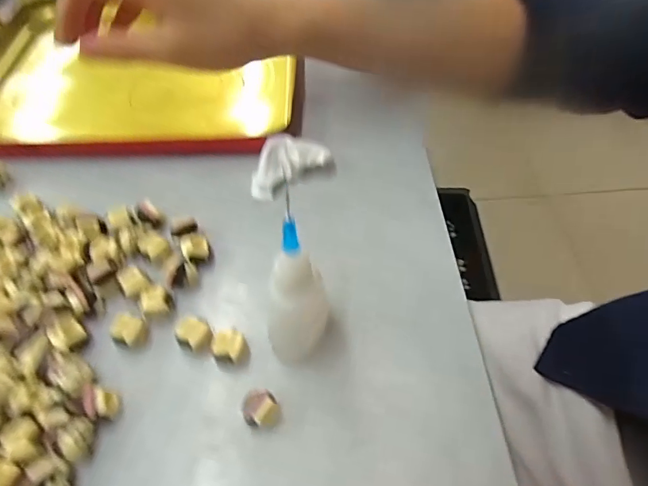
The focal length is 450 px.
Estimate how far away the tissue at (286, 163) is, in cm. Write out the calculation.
Edges: (251, 195), (331, 152)
Physical size ~ 5.9 cm
Apparent size = sqrt((331 - 251)**2 + (195 - 152)**2) = 91 px
Distance = focal length * physical size / apparent size = 450 * 5.9 / 91 = 29.2 cm
